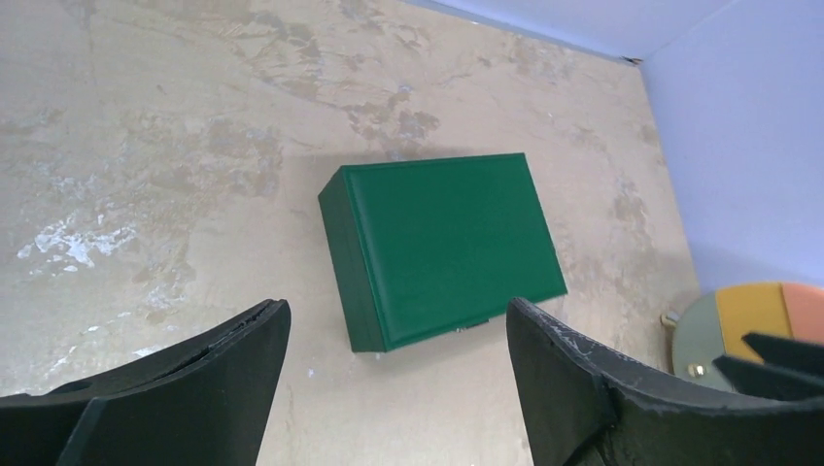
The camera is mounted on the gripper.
- the green box seen at <441, 249> separation from fingertips (metres): 0.256
